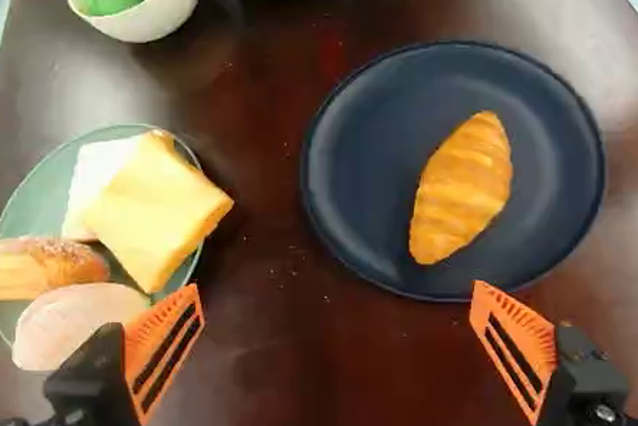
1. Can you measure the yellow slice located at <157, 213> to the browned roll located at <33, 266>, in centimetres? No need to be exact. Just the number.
12
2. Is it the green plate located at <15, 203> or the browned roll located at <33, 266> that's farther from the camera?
green plate
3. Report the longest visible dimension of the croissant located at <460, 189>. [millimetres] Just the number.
119
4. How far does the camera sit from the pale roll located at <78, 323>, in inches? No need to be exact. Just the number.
11
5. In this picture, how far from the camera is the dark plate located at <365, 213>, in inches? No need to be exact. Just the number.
12
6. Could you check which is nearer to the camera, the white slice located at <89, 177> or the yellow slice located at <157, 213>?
yellow slice
